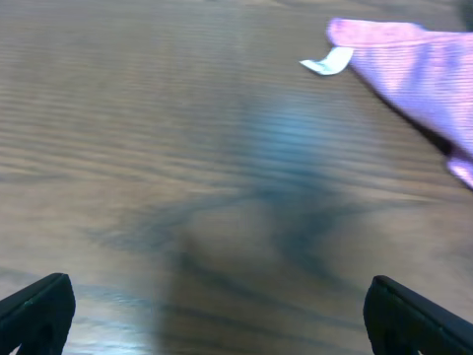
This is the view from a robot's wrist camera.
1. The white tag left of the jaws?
nope
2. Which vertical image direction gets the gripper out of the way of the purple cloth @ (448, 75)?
down
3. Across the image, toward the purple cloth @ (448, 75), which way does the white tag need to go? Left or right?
right
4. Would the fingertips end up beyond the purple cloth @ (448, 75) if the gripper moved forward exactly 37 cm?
yep
